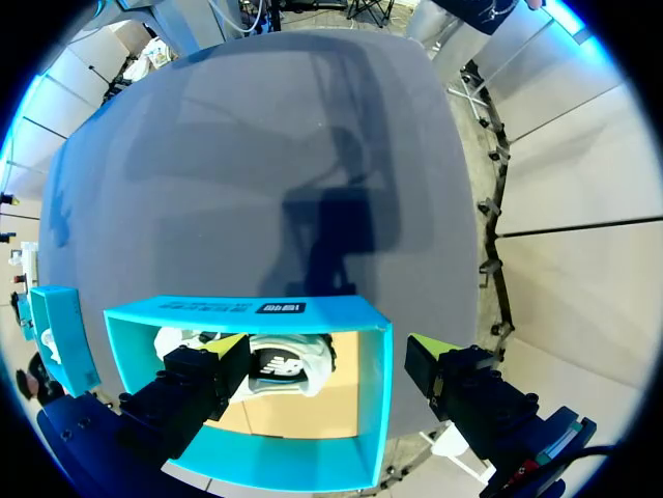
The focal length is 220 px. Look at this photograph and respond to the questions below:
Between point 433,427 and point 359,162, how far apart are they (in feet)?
1.87

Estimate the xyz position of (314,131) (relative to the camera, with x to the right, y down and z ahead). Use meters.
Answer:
(-0.026, -0.208, 0.330)

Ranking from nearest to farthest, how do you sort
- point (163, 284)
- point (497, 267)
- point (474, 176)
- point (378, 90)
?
point (163, 284) < point (378, 90) < point (497, 267) < point (474, 176)

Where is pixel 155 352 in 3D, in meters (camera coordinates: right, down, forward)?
(-0.304, 0.172, 0.264)

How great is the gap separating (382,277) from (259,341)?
0.20 meters

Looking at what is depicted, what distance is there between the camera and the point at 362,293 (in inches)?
12.99

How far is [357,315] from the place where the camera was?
0.706 feet

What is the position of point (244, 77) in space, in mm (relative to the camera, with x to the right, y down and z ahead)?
(-179, -373, 324)

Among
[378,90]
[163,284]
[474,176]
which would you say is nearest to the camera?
[163,284]

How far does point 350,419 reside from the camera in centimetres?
32.0

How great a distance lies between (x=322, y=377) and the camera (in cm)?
22.8

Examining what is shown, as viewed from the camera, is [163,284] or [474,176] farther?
[474,176]

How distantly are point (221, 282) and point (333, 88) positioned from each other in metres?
0.41

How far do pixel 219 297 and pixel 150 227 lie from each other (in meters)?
0.20

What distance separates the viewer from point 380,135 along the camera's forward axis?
336 mm

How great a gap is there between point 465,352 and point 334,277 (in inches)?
10.26

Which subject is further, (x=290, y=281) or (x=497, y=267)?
(x=497, y=267)

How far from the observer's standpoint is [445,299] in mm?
338

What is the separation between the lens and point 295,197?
1.074ft

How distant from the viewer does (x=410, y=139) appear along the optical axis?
13.37 inches

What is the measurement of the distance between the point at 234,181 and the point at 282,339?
0.840ft

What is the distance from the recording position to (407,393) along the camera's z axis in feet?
1.09

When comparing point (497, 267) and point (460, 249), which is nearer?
point (460, 249)
